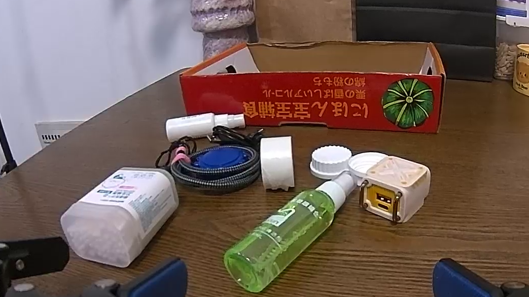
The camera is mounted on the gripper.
How wide should I open the fingers to get around the green spray bottle, in millimetres? Tell me briefly.
32 mm, roughly.
Pick the nearer of the green spray bottle and the red cardboard box. Tell me briefly.
That would be the green spray bottle.
